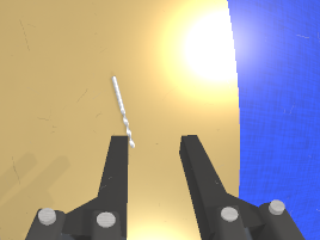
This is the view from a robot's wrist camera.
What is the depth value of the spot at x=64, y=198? 17.6 cm.
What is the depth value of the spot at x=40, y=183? 17.0 cm.
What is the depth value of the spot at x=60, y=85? 16.9 cm.
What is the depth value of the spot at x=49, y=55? 16.5 cm.
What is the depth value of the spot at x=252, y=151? 21.8 cm.
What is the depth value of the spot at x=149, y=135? 19.0 cm.
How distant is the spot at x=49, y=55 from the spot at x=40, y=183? 10.0 cm.
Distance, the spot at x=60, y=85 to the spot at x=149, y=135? 7.8 cm.
